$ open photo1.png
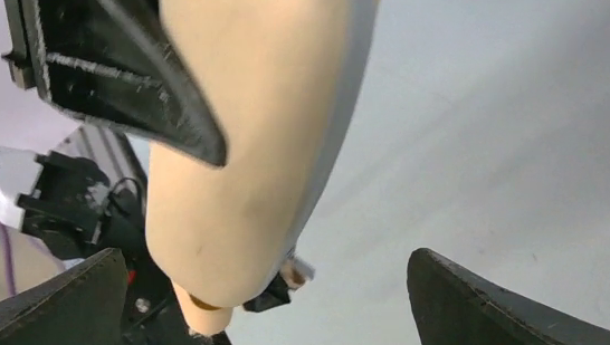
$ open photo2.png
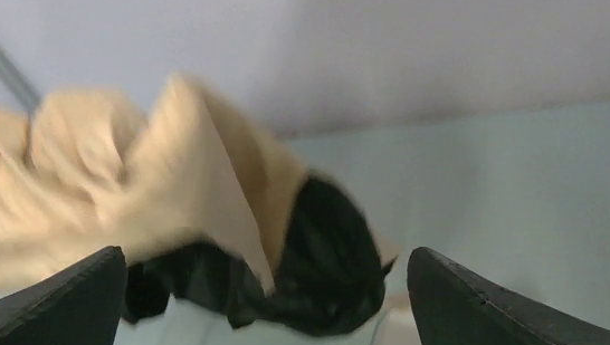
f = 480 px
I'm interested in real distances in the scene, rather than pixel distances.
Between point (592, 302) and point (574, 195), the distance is 139mm.
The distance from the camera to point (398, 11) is 640mm.
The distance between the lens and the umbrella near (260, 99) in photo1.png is 158mm.
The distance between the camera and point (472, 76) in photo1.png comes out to 507mm.
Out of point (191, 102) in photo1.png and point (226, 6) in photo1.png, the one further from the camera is point (191, 102) in photo1.png.
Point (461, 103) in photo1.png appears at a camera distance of 491mm.
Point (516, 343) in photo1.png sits 85mm from the camera.
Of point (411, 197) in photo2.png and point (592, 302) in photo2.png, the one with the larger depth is point (411, 197) in photo2.png.
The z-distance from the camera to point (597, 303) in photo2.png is 453mm.
